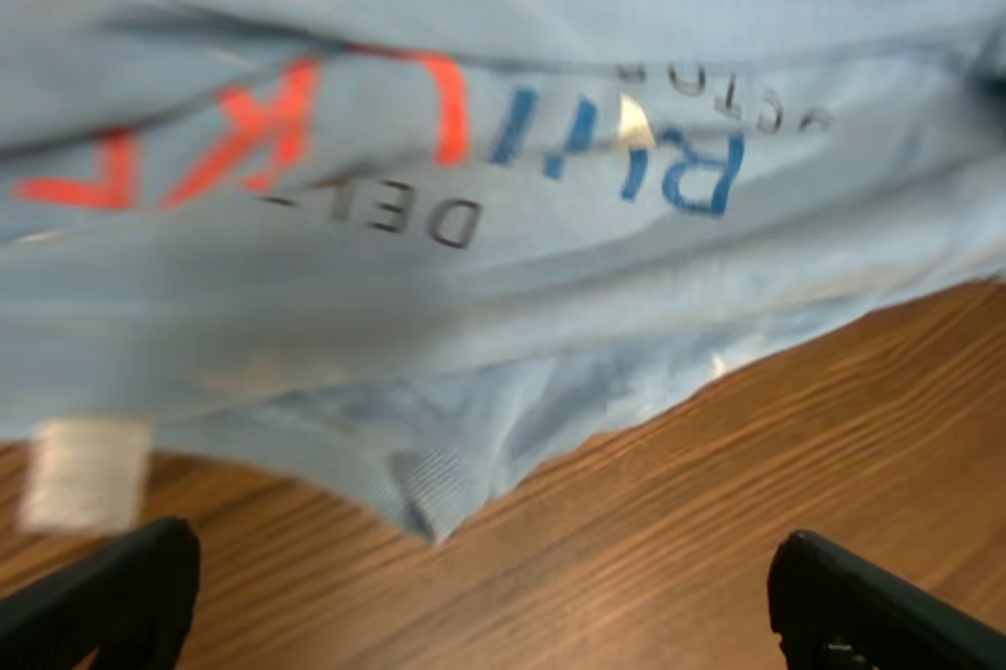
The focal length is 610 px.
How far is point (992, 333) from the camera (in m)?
0.244
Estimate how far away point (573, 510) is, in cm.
20.3
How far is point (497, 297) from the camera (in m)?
0.190
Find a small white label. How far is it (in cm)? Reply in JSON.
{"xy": [90, 450], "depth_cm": 16.8}
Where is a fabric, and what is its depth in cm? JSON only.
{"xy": [368, 236], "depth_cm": 17.9}
